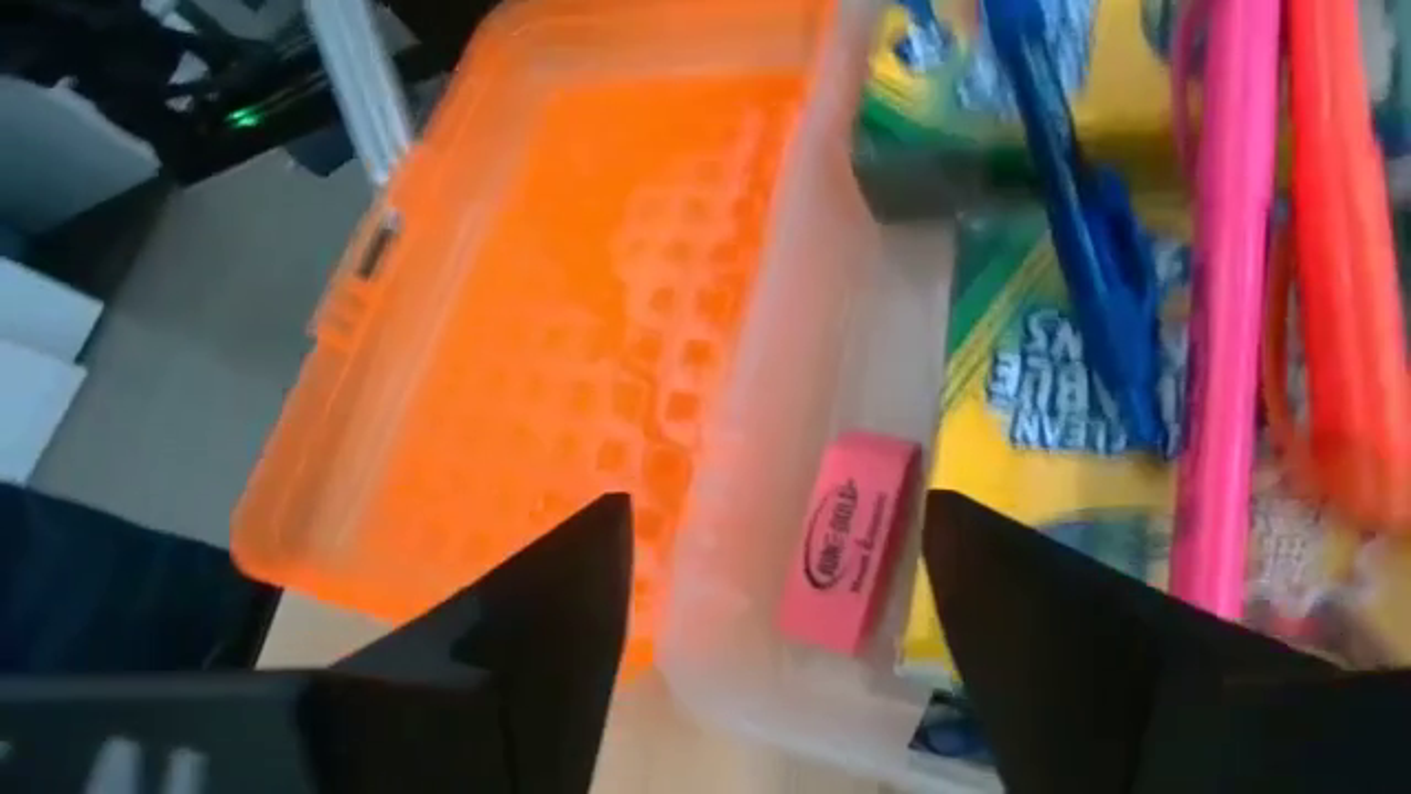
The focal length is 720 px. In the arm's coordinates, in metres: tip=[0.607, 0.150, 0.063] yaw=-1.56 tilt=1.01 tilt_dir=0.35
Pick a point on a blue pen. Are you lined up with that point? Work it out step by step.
Blue pen: at (1081, 177)
Spot straight below the gripper: (877, 597)
Gap right in the image ~ 0.057 m
Gap up in the image ~ 0.065 m
Image right, in the arm's axes = (cos(yaw), sin(yaw)) = (cos(-1.56), sin(-1.56)) = (0.011, -1.000)
Image up, in the arm's axes = (-sin(yaw), cos(yaw)) = (1.000, 0.011)
Move = gap right * image right + gap up * image up = 0.057 * (0.011, -1.000) + 0.065 * (1.000, 0.011) = (0.066, -0.056) m
Target = tip + move = (0.607, 0.150) + (0.066, -0.056) = (0.673, 0.094) m
Length of the move = sqrt(0.066**2 + (-0.056)**2) = 0.087 m
Lined up (within 0.02 m)? 0.087 >= 0.02, so no
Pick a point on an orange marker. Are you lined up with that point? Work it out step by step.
Orange marker: at (1323, 265)
Spot straight below the gripper: (877, 597)
Gap right in the image ~ 0.082 m
Gap up in the image ~ 0.032 m
Image right, in the arm's axes = (cos(yaw), sin(yaw)) = (cos(-1.56), sin(-1.56)) = (0.011, -1.000)
Image up, in the arm's axes = (-sin(yaw), cos(yaw)) = (1.000, 0.011)
Move = gap right * image right + gap up * image up = 0.082 * (0.011, -1.000) + 0.032 * (1.000, 0.011) = (0.033, -0.082) m
Target = tip + move = (0.607, 0.150) + (0.033, -0.082) = (0.640, 0.068) m
Length of the move = sqrt(0.033**2 + (-0.082)**2) = 0.088 m
Lined up (within 0.02 m)? 0.088 >= 0.02, so no
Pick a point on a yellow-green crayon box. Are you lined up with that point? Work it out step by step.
Yellow-green crayon box: at (1059, 376)
Spot straight below the gripper: (877, 597)
Gap right in the image ~ 0.043 m
Gap up in the image ~ 0.030 m
Image right, in the arm's axes = (cos(yaw), sin(yaw)) = (cos(-1.56), sin(-1.56)) = (0.011, -1.000)
Image up, in the arm's axes = (-sin(yaw), cos(yaw)) = (1.000, 0.011)
Move = gap right * image right + gap up * image up = 0.043 * (0.011, -1.000) + 0.030 * (1.000, 0.011) = (0.030, -0.043) m
Target = tip + move = (0.607, 0.150) + (0.030, -0.043) = (0.637, 0.107) m
Length of the move = sqrt(0.030**2 + (-0.043)**2) = 0.052 m
Lined up (within 0.02 m)? 0.052 >= 0.02, so no
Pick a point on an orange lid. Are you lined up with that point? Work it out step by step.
Orange lid: at (576, 312)
Spot straight below the gripper: (877, 597)
Gap right in the image ~ -0.083 m
Gap up in the image ~ 0.100 m
Image right, in the arm's axes = (cos(yaw), sin(yaw)) = (cos(-1.56), sin(-1.56)) = (0.011, -1.000)
Image up, in the arm's axes = (-sin(yaw), cos(yaw)) = (1.000, 0.011)
Move = gap right * image right + gap up * image up = -0.083 * (0.011, -1.000) + 0.100 * (1.000, 0.011) = (0.099, 0.084) m
Target = tip + move = (0.607, 0.150) + (0.099, 0.084) = (0.706, 0.234) m
Length of the move = sqrt(0.099**2 + 0.084**2) = 0.130 m
Lined up (within 0.02 m)? 0.130 >= 0.02, so no
